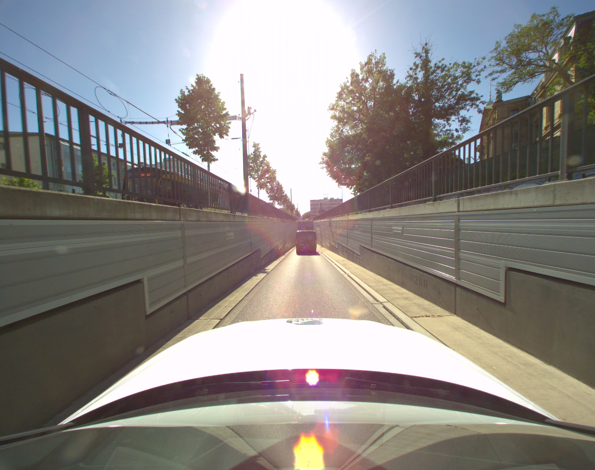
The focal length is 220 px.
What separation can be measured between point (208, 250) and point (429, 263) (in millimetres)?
4903

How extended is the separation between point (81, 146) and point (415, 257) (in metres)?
6.14

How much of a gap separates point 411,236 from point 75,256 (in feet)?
19.7

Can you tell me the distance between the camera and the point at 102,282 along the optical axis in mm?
2378

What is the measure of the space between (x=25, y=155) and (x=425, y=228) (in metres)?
5.96

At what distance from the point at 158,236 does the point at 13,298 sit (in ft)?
5.69

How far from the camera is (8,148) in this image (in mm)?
1824

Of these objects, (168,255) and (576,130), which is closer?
(576,130)

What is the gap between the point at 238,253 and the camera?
7293 mm

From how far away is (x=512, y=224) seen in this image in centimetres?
286

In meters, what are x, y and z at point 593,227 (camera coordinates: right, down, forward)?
(2.71, -0.06, 2.06)

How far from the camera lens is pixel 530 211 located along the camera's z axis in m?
2.64

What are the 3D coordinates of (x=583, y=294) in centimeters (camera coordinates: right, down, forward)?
(272, 58, 215)

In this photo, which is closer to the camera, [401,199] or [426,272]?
[426,272]

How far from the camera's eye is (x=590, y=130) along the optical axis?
218 cm

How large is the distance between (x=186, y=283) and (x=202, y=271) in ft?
2.10

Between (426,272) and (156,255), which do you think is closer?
(156,255)

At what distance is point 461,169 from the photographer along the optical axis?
402 centimetres

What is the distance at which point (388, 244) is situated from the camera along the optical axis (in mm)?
7216

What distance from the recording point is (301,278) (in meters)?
8.09

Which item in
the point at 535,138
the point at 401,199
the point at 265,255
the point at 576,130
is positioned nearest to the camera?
the point at 576,130

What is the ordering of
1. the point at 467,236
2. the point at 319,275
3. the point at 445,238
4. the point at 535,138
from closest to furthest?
the point at 535,138 → the point at 467,236 → the point at 445,238 → the point at 319,275

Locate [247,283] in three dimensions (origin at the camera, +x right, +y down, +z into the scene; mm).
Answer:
(-1774, 1598, 7255)
